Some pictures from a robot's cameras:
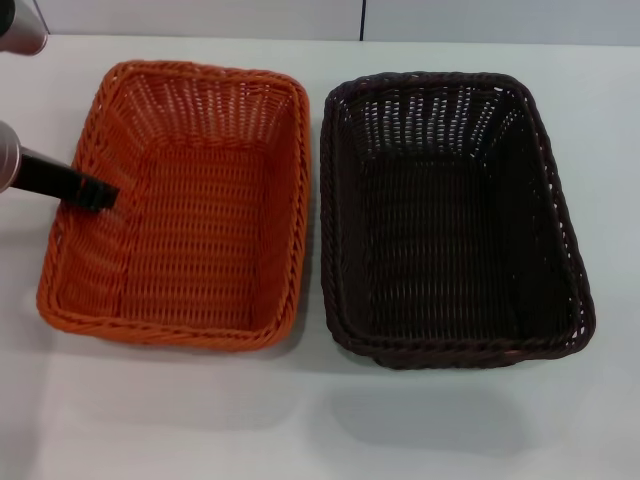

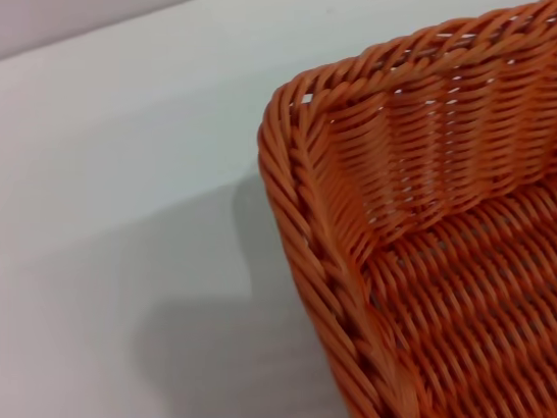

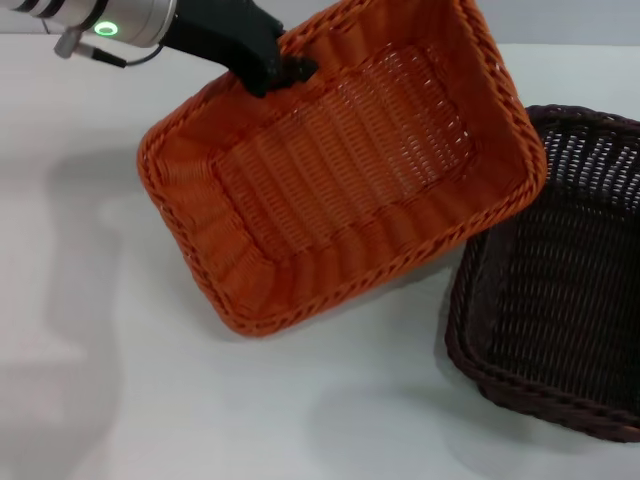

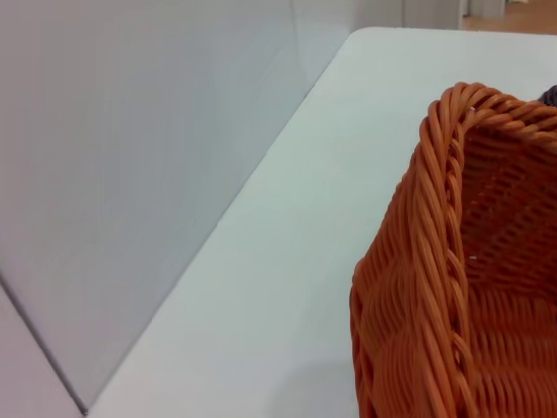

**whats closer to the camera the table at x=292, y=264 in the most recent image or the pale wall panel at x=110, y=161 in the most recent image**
The pale wall panel

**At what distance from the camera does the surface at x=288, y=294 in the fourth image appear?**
497 mm

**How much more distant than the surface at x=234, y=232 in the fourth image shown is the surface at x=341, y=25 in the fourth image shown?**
235 mm

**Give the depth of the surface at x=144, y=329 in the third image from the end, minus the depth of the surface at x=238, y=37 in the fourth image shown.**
-264 mm

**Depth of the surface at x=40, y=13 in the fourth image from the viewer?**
343 mm

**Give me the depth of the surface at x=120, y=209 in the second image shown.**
322 mm

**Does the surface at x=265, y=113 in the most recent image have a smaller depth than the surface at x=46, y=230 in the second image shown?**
Nope

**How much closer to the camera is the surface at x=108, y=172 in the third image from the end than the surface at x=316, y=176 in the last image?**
268 mm

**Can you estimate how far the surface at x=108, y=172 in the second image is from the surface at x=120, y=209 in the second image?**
25 mm

